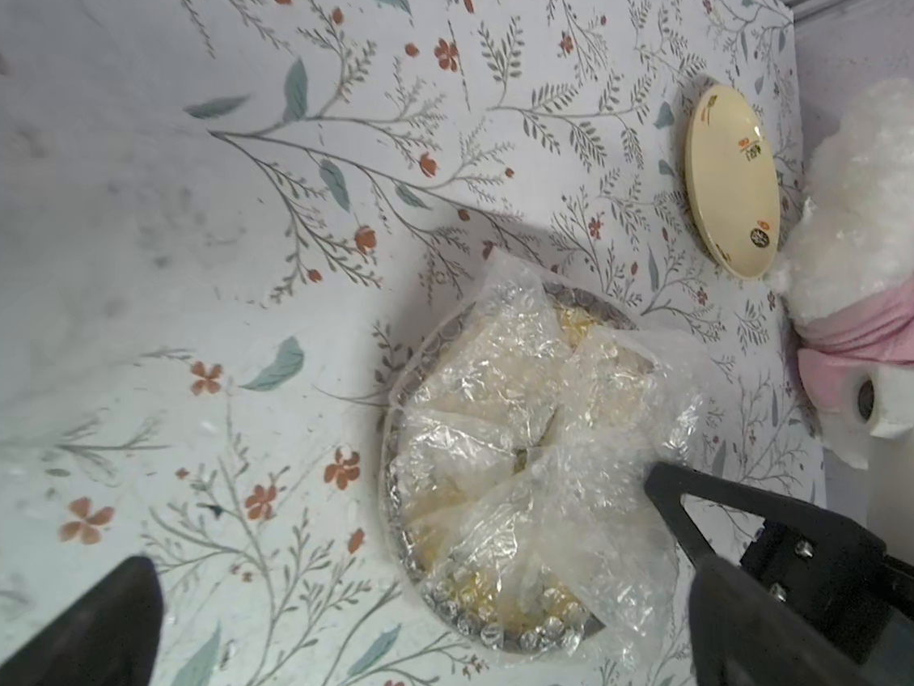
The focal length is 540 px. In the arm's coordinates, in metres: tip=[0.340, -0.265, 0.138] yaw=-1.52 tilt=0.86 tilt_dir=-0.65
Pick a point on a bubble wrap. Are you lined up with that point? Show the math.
Bubble wrap: at (568, 400)
Going straight down, the gripper lands at: (219, 473)
Error right in the image ≈ 0.135 m
Error up in the image ≈ 0.020 m
Image right, in the arm's axes = (cos(yaw), sin(yaw)) = (cos(-1.52), sin(-1.52)) = (0.051, -0.999)
Image up, in the arm's axes = (-sin(yaw), cos(yaw)) = (0.999, 0.051)
Move = error right * image right + error up * image up = 0.135 * (0.051, -0.999) + 0.020 * (0.999, 0.051) = (0.027, -0.134) m
Target = tip + move = (0.340, -0.265) + (0.027, -0.134) = (0.367, -0.399) m
Length of the move = sqrt(0.027^2 + (-0.134)^2) = 0.137 m
Lined up (within 0.02 m)? 0.137 >= 0.02, so no
